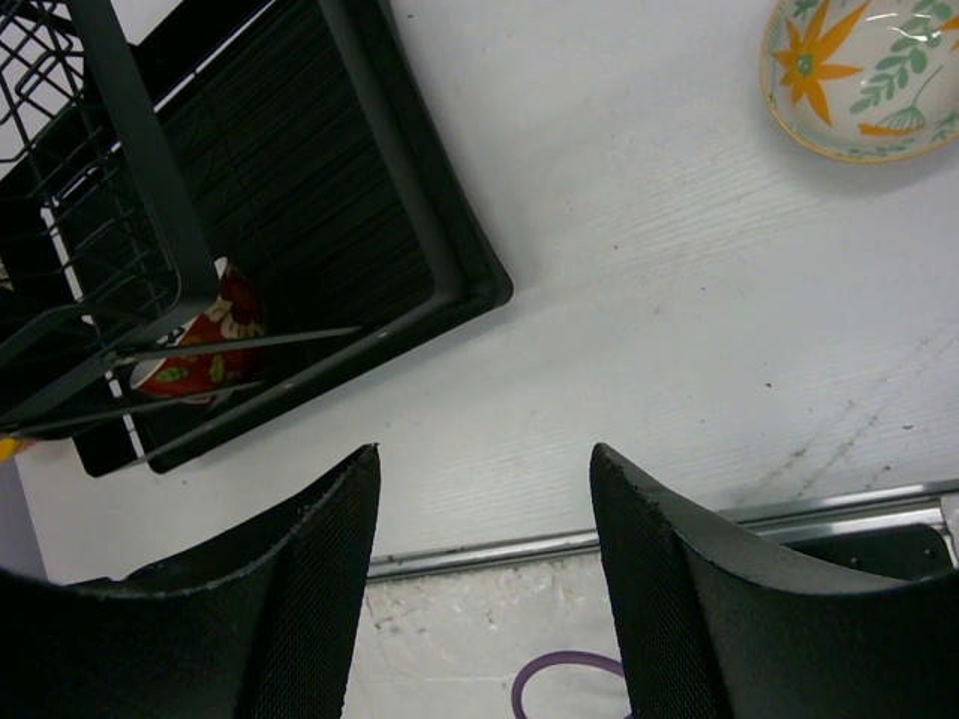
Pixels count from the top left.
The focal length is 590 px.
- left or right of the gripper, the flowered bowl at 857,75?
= right
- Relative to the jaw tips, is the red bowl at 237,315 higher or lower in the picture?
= higher
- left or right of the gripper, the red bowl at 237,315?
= left
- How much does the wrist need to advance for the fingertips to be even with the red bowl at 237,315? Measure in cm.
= 22.0
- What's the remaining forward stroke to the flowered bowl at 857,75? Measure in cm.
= 26.8
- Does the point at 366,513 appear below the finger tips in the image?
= yes
